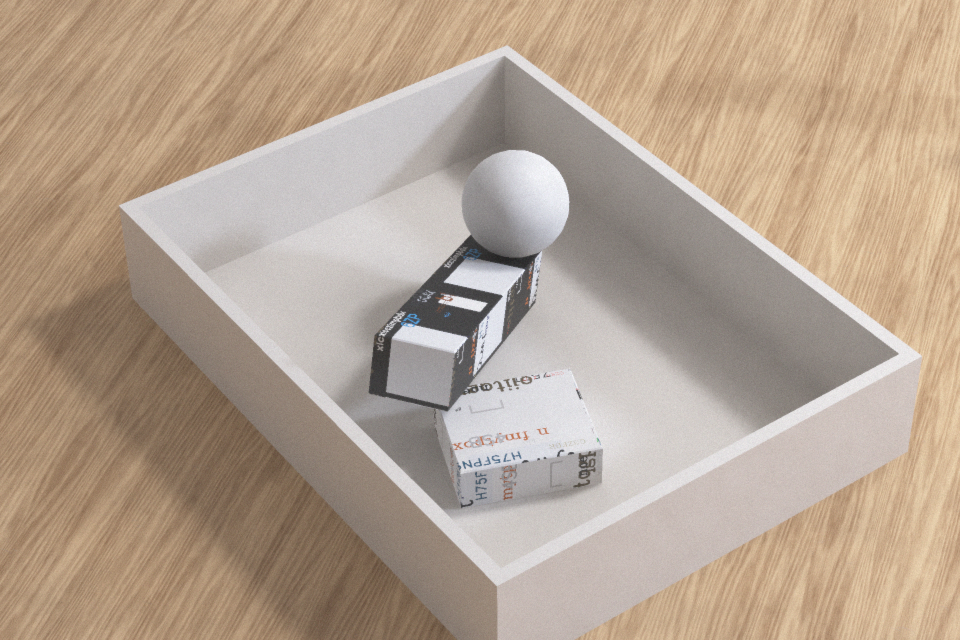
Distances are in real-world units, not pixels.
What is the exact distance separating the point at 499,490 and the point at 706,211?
0.232 m

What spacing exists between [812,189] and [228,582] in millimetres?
513

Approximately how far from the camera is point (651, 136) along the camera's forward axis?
1.583 meters

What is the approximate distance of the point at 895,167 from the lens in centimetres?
155.2

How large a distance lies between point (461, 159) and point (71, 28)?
0.344 metres

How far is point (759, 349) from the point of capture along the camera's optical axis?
1404mm

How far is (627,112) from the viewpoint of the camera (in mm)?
1606

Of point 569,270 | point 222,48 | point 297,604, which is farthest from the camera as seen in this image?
point 222,48

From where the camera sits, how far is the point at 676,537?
1235 millimetres

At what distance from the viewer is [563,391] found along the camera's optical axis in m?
1.333

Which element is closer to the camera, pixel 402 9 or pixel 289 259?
pixel 289 259

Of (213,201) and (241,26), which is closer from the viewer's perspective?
(213,201)

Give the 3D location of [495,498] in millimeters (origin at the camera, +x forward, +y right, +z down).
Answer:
(1302, 9, 103)

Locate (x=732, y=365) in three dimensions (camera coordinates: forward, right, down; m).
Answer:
(1.393, 0.156, 0.028)

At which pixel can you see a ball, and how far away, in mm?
(515, 203), 1366 mm

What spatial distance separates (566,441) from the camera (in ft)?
4.267

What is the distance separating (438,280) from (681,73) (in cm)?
36.7

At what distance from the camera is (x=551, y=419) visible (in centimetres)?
131.5
